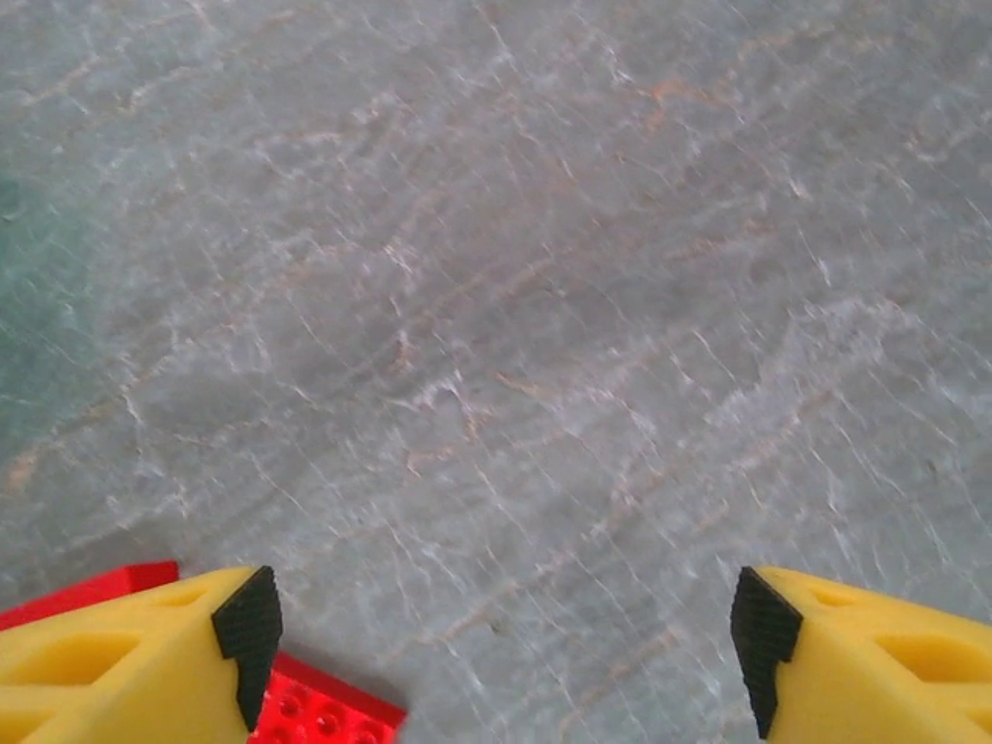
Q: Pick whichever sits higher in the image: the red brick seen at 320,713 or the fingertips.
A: The fingertips
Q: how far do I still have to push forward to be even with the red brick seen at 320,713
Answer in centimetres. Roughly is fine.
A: 8 centimetres
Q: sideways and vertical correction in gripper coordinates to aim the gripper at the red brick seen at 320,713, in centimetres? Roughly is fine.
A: Left: 7 centimetres, then down: 15 centimetres
